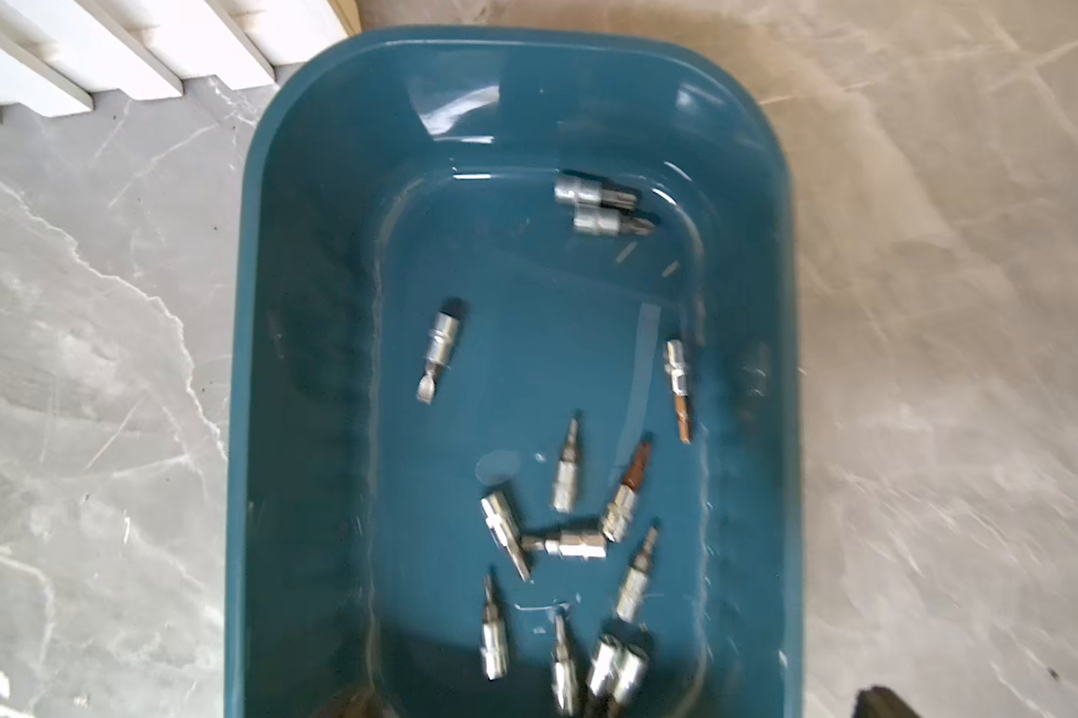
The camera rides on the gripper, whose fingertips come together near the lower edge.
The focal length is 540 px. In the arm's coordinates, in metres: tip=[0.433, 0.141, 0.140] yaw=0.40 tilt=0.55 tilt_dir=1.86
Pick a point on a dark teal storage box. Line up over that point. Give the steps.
Dark teal storage box: at (304, 355)
Where the gripper would land: (588, 567)
Gap right in the picture ≈ -0.100 m
Gap up in the picture ≈ 0.074 m
Picture right, in the arm's axes = (cos(yaw), sin(yaw)) = (cos(0.40), sin(0.40)) = (0.921, 0.389)
Picture up, in the arm's axes = (-sin(yaw), cos(yaw)) = (-0.389, 0.921)
Move = gap right * picture right + gap up * picture up = -0.100 * (0.921, 0.389) + 0.074 * (-0.389, 0.921) = (-0.121, 0.029) m
Target = tip + move = (0.433, 0.141) + (-0.121, 0.029) = (0.312, 0.170) m
Length of the move = sqrt((-0.121)^2 + 0.029^2) = 0.124 m
Lined up before the move (within 0.02 m)? 0.124 >= 0.02, so no
